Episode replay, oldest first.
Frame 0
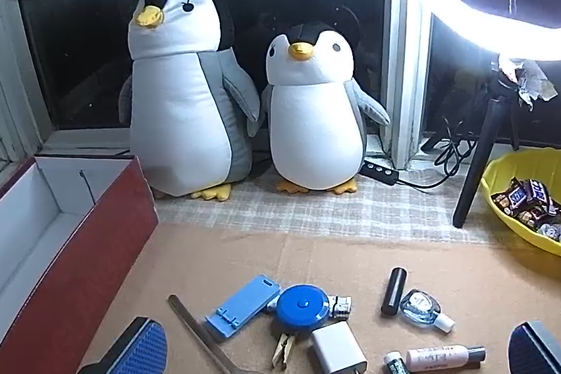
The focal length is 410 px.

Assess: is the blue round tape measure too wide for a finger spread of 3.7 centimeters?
yes
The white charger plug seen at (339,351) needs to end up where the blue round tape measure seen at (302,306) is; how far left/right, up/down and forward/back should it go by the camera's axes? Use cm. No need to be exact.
3 left, then 3 up, then 4 forward
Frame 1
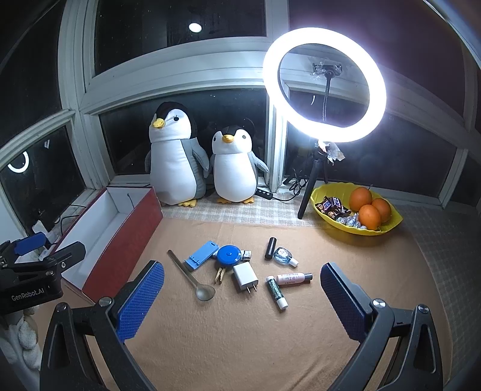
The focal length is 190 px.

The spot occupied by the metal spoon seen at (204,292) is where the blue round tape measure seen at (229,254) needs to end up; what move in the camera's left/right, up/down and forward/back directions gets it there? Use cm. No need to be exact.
5 left, then 6 down, then 5 back
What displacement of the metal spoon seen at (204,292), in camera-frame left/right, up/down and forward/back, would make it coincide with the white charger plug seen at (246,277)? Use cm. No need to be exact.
8 right, then 3 up, then 1 forward
